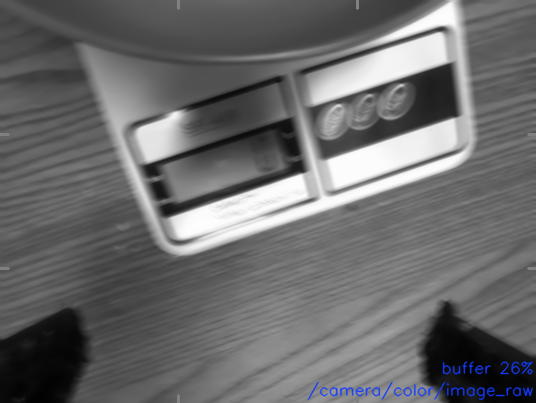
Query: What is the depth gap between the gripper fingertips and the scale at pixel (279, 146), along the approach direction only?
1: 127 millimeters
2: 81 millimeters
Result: 2
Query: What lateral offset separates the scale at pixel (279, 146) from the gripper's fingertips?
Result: 8 millimeters to the right
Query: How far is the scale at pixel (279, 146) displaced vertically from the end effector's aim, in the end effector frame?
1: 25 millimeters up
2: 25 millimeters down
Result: 1
